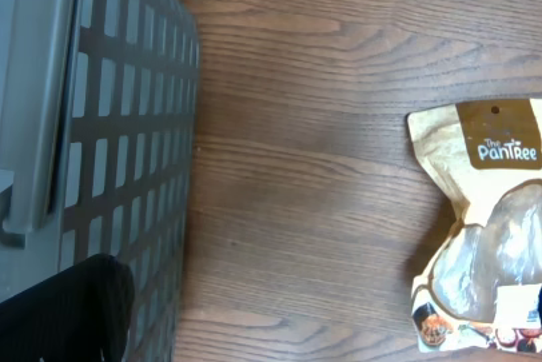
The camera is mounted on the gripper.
<question>Shift the hand to face the grey basket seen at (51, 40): how much over and up or down? Report lengths in cm. Roughly is fine. Tell me briefly.</question>
<answer>9 centimetres left and 4 centimetres up, then it's aligned.</answer>
